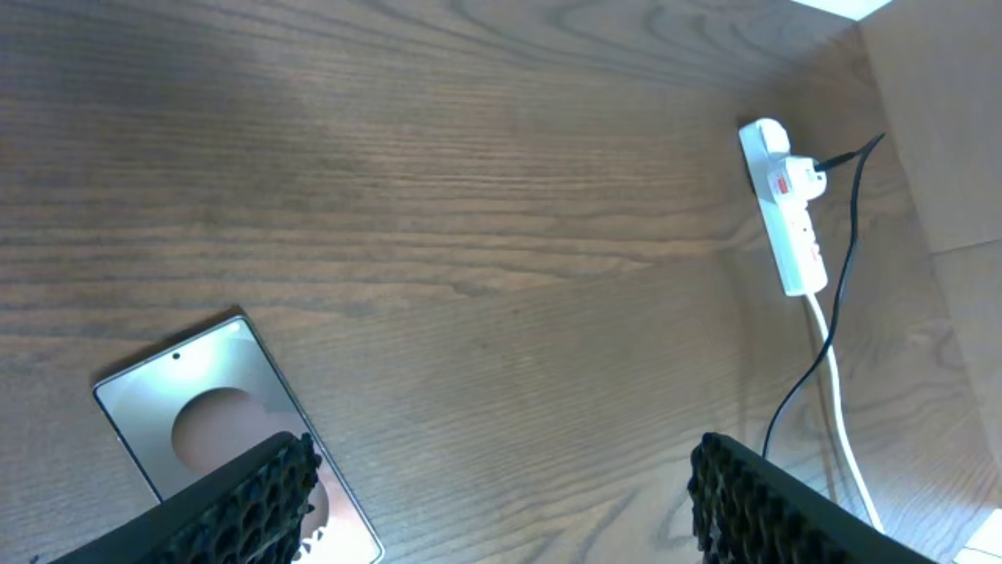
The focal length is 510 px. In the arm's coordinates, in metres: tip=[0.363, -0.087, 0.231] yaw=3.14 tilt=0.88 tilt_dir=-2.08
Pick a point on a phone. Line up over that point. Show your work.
Phone: pixel (199, 401)
Where the gripper would land: (290, 437)
Error right in the image ≈ -0.049 m
Error up in the image ≈ 0.018 m
Image right, in the arm's axes = (cos(yaw), sin(yaw)) = (cos(3.14), sin(3.14)) = (-1.000, 0.002)
Image up, in the arm's axes = (-sin(yaw), cos(yaw)) = (-0.002, -1.000)
Move = error right × image right + error up × image up = -0.049 × (-1.000, 0.002) + 0.018 × (-0.002, -1.000) = (0.049, -0.018) m
Target = tip + move = (0.363, -0.087) + (0.049, -0.018) = (0.412, -0.105) m
Length of the move = √(0.049² + (-0.018)²) = 0.052 m
Lined up to begin with (within 0.02 m)? 0.052 ≥ 0.02, so no
